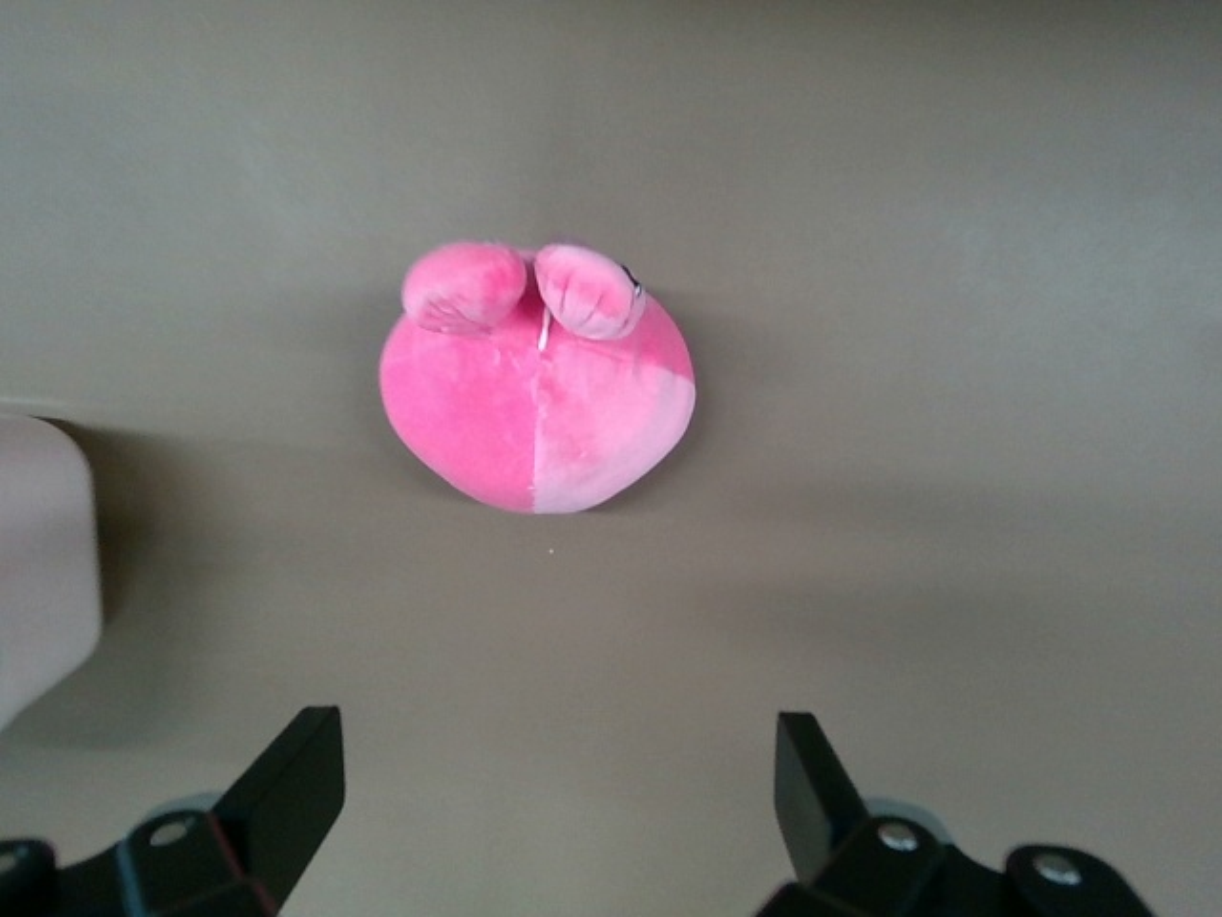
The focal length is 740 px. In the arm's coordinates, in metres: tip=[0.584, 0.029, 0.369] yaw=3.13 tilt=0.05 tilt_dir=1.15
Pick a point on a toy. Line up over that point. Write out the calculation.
Toy: pixel (541, 383)
Where the gripper would land: (602, 487)
Error right in the picture ≈ -0.029 m
Error up in the picture ≈ 0.064 m
Picture right, in the arm's axes = (cos(yaw), sin(yaw)) = (cos(3.13), sin(3.13)) = (-1.000, 0.012)
Picture up, in the arm's axes = (-sin(yaw), cos(yaw)) = (-0.012, -1.000)
Move = error right · picture right + error up · picture up = -0.029 · (-1.000, 0.012) + 0.064 · (-0.012, -1.000) = (0.028, -0.064) m
Goal = tip + move = (0.584, 0.029) + (0.028, -0.064) = (0.612, -0.035) m
Distance to move = √(0.028² + (-0.064)²) = 0.070 m
Lined up before the move (within 0.02 m)? 0.070 ≥ 0.02, so no
